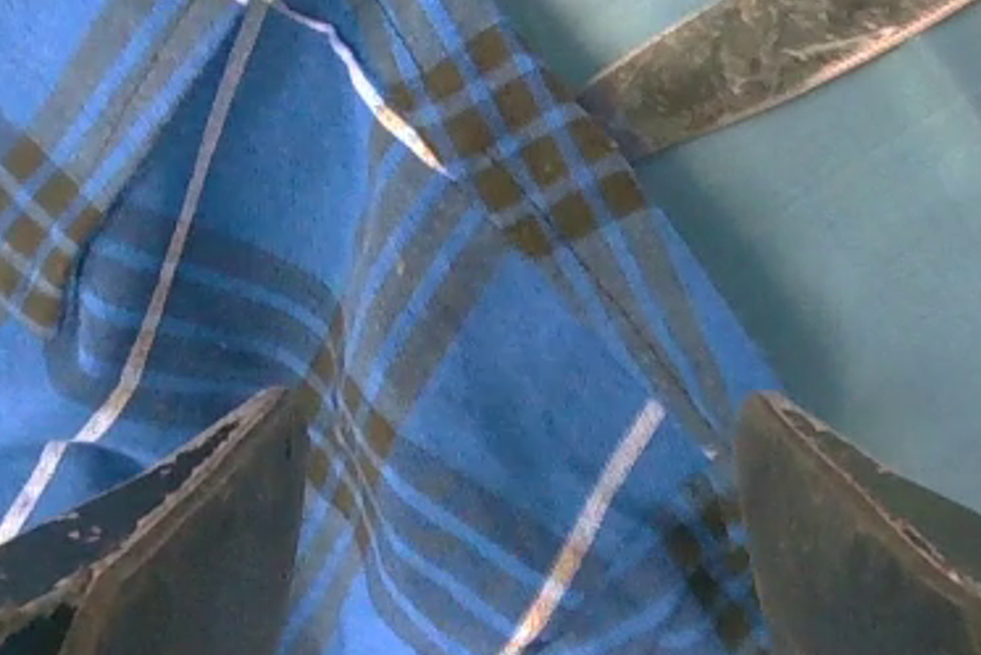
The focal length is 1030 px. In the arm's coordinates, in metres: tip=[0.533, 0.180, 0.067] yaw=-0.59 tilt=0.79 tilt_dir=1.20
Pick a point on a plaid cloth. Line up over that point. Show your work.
Plaid cloth: pixel (172, 132)
Going straight down, the gripper lands at: (561, 365)
Error right in the picture ≈ -0.062 m
Error up in the picture ≈ 0.041 m
Picture right, in the arm's axes = (cos(yaw), sin(yaw)) = (cos(-0.59), sin(-0.59)) = (0.831, -0.556)
Picture up, in the arm's axes = (-sin(yaw), cos(yaw)) = (0.556, 0.831)
Move = error right * picture right + error up * picture up = -0.062 * (0.831, -0.556) + 0.041 * (0.556, 0.831) = (-0.029, 0.069) m
New position = tip + move = (0.533, 0.180) + (-0.029, 0.069) = (0.504, 0.249) m
Distance to move = sqrt((-0.029)^2 + 0.069^2) = 0.075 m
Lined up already (within 0.02 m)? 0.075 >= 0.02, so no
